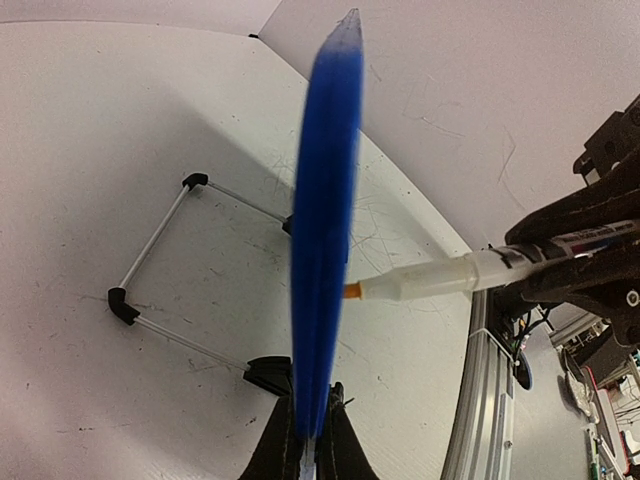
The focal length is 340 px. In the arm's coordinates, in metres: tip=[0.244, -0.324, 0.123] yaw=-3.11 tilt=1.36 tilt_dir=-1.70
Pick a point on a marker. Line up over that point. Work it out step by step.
Marker: pixel (492, 267)
Spot straight below the gripper: (188, 455)
Error right in the picture ≈ 0.014 m
Error up in the picture ≈ 0.017 m
Picture right, in the arm's axes = (cos(yaw), sin(yaw)) = (cos(-3.11), sin(-3.11)) = (-1.000, -0.032)
Picture up, in the arm's axes = (-sin(yaw), cos(yaw)) = (0.032, -1.000)
Move = error right × picture right + error up × picture up = 0.014 × (-1.000, -0.032) + 0.017 × (0.032, -1.000) = (-0.013, -0.017) m
Goal = tip + move = (0.244, -0.324) + (-0.013, -0.017) = (0.231, -0.341) m
Distance to move = √((-0.013)² + (-0.017)²) = 0.021 m
Lined up before moving (within 0.02 m)? 0.021 ≥ 0.02, so no
